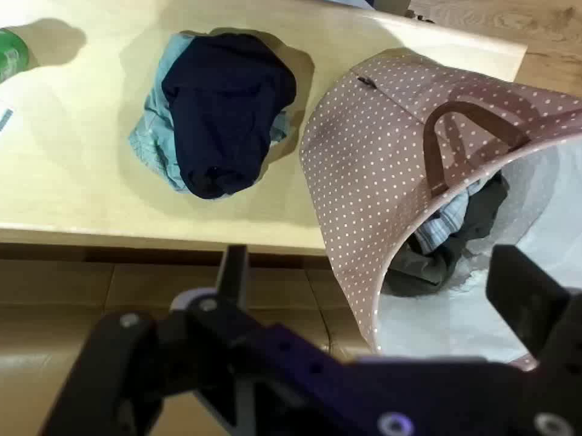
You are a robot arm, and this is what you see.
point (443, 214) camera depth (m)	0.76
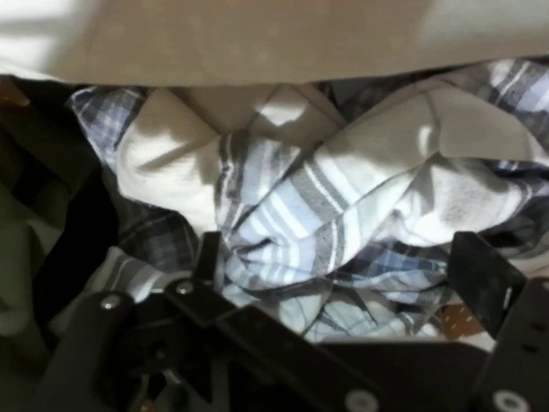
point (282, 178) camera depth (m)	0.19
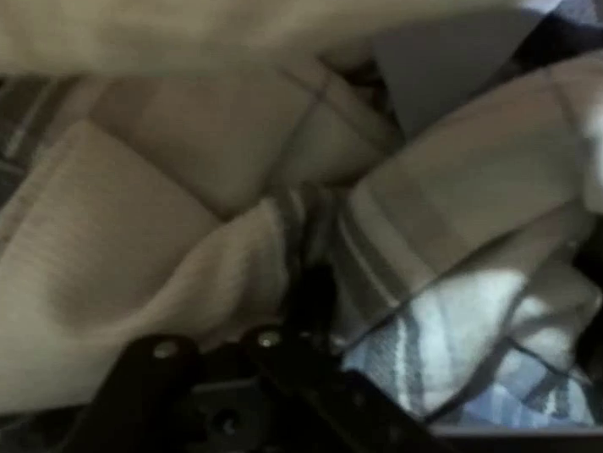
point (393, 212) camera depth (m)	0.14
